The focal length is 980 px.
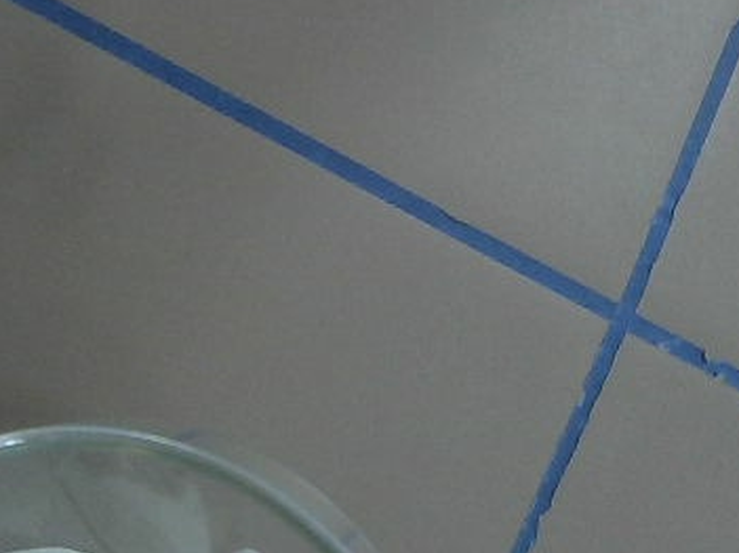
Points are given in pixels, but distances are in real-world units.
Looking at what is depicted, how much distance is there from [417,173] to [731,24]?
0.183m

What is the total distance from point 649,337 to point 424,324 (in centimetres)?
11.4

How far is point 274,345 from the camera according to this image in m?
0.435

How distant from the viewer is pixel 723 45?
1.603 ft

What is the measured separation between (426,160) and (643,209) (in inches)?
4.41

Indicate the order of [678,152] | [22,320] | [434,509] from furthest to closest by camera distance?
1. [678,152]
2. [434,509]
3. [22,320]

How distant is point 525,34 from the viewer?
0.465 meters

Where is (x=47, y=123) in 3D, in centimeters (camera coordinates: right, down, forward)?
(-13.7, -6.5, 41.4)

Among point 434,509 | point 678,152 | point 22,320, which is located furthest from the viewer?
point 678,152

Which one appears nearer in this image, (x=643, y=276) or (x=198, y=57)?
(x=198, y=57)

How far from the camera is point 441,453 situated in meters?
0.451

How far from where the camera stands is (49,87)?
415mm

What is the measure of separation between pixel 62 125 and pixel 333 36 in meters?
0.126

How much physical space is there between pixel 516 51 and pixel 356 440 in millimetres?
198

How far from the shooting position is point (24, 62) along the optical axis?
16.26 inches

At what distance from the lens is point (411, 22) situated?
0.452m

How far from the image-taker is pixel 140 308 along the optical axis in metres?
0.422

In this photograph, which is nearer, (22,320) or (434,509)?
(22,320)

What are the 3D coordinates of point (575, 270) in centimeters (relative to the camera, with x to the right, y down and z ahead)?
(9.9, -0.3, 46.8)

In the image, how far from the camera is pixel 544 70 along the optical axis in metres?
0.467

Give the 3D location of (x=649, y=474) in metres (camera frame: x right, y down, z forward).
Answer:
(0.135, 0.096, 0.475)

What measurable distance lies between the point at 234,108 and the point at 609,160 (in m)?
0.182

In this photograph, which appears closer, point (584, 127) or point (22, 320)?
point (22, 320)
